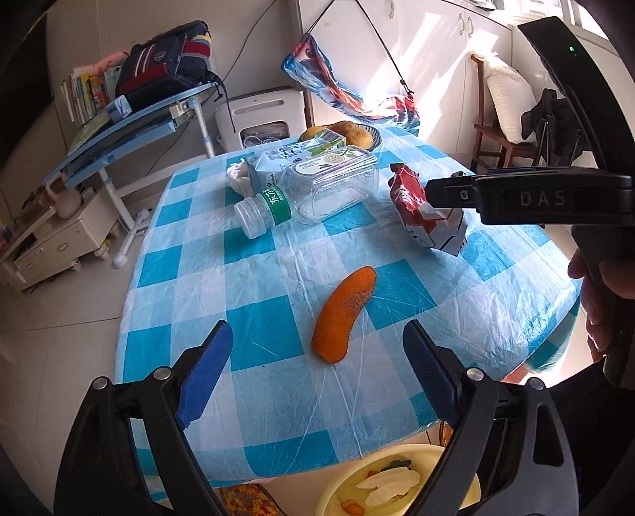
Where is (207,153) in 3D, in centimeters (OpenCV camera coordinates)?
(-46.4, -44.7, 90.9)

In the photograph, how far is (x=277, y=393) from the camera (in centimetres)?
14.2

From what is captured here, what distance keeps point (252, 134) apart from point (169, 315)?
92.4cm

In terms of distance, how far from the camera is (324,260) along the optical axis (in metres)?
0.224

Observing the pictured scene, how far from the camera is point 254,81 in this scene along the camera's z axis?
90.6cm

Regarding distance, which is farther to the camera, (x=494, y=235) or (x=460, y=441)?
(x=494, y=235)

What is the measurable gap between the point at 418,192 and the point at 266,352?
202mm

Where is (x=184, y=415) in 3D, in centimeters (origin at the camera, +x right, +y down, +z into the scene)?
(-4.3, 5.2, 5.9)

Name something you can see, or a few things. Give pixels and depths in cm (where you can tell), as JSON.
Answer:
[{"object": "crumpled white tissue", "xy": [238, 179], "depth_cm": 30.2}, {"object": "milk carton", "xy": [262, 167], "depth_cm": 25.3}, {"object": "empty clear plastic bottle", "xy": [314, 191]}, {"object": "blue-checked tablecloth", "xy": [254, 278], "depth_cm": 21.6}, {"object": "yellow basin", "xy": [397, 484]}, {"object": "orange peel", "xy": [344, 314], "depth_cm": 16.5}]

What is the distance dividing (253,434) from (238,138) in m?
1.001

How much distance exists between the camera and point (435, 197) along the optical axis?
136mm

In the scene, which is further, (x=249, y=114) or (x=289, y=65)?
(x=249, y=114)

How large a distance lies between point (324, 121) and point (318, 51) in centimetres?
30.9

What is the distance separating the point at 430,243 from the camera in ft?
0.663

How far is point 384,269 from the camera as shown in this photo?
0.209 metres

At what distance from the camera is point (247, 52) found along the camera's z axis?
0.791 metres

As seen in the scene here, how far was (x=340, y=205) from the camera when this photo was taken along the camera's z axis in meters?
0.266

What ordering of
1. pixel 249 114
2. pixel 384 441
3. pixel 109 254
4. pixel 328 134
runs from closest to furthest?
pixel 384 441 → pixel 328 134 → pixel 249 114 → pixel 109 254
